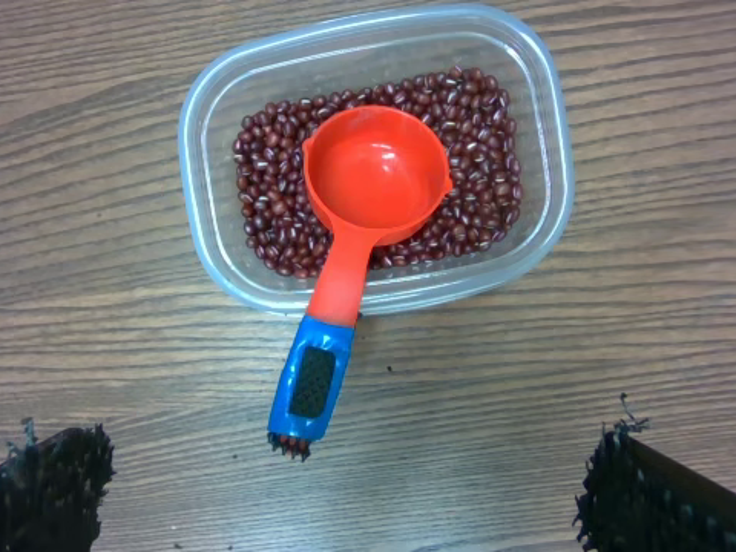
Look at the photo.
What's the camera depth reading for pixel 551,115?
0.201 m
What depth does the camera see the scoop at 373,170 at?
0.240 m
distance from camera to the tub at 542,184?
0.210 m
Please determine how far apart the scoop at 373,170 and the tub at 542,184 are.
0.078 m
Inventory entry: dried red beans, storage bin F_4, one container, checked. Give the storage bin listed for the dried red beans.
F_4
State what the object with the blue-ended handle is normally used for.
It is normally used for scooping up and measuring out food or other loose ingredients.
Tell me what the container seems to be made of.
Clear plastic
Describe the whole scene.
A clear container holding small dark red beans sits on a wood-grain surface, with a red scoop with a blue handle end resting across it. Two dark, rough-edged shapes, probably the gripper's fingers, show at the lower corners of the view.
